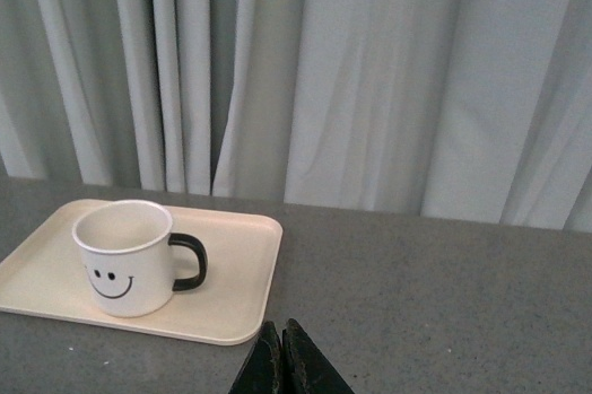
1. Grasp planning: width of the mug? Tell me briefly.
I'd say 11 centimeters.
2. How far from the camera would you say the plate is? Tell me briefly.
Roughly 50 centimeters from the viewpoint.
3. Where along the depth axis is the mug, counting from the camera? Tell me briefly.
Looks like 48 centimeters.
